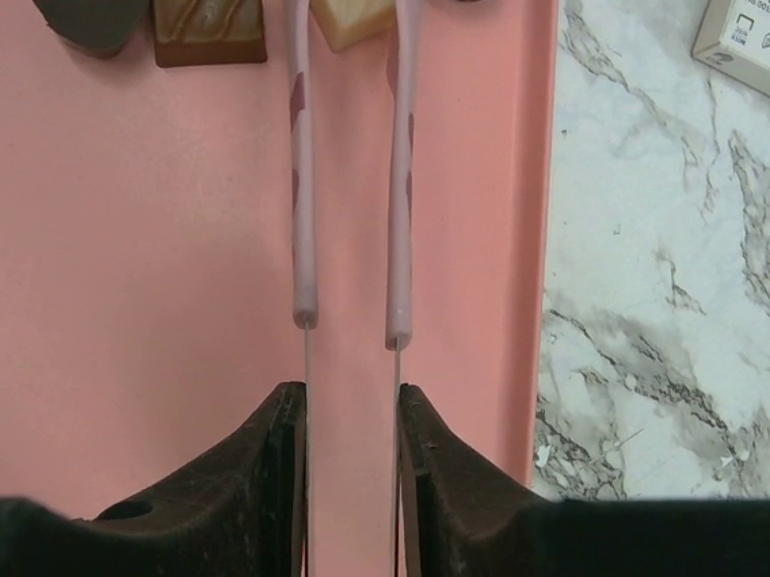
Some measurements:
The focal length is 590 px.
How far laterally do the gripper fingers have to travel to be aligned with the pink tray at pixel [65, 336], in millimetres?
95 mm left.
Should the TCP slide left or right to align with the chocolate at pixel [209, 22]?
Left.
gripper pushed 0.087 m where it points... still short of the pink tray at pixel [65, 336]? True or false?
False.
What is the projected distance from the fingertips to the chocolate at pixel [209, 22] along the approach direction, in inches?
Roughly 4.0 in.
